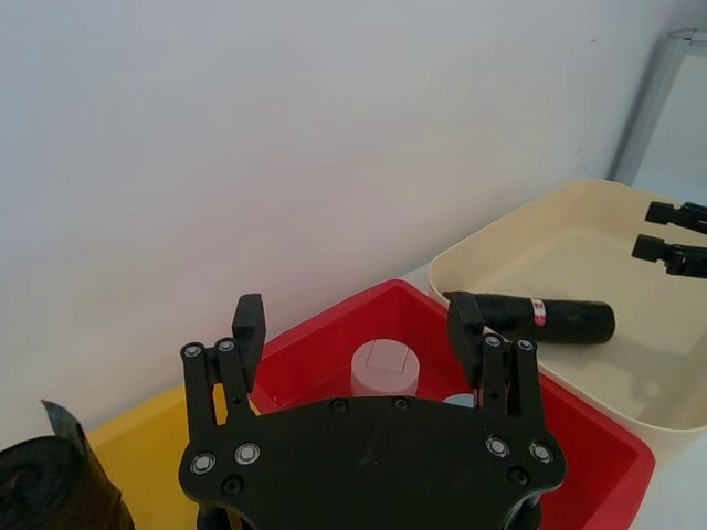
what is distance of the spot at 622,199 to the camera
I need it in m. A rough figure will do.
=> Approximately 0.57 metres.
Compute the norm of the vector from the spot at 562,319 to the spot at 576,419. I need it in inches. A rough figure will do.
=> Somewhere around 5 inches.
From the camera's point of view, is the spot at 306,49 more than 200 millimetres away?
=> Yes
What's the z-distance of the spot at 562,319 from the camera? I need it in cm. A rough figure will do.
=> 42 centimetres from the camera.
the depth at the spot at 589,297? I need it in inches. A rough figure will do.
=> It's about 20 inches away.
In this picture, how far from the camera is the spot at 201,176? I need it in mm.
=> Depth: 340 millimetres.
